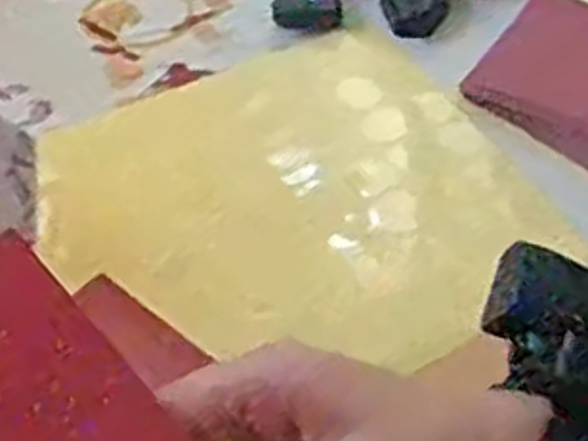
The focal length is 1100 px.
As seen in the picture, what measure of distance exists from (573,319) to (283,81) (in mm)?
271

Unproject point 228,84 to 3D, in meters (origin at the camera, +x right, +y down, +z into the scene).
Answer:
(-0.036, -0.074, 0.607)

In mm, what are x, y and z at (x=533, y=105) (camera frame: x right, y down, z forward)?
(128, -61, 577)

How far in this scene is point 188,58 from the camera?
2.042 feet

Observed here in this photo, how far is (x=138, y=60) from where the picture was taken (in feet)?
2.052

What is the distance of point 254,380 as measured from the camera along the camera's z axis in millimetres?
355

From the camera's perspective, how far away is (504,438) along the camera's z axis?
380 mm

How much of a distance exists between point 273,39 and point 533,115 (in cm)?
15.4

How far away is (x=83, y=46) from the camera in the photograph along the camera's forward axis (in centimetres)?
64.3

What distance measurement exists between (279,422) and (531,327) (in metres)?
0.097

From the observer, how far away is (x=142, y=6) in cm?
65.6

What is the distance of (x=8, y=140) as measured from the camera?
49.1 centimetres

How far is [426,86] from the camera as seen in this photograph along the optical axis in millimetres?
600

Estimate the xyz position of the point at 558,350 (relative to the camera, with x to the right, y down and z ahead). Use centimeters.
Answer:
(9.3, 4.6, 38.2)

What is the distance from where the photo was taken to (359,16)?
62.9 cm

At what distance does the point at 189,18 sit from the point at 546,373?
351mm

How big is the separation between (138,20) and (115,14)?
15 millimetres
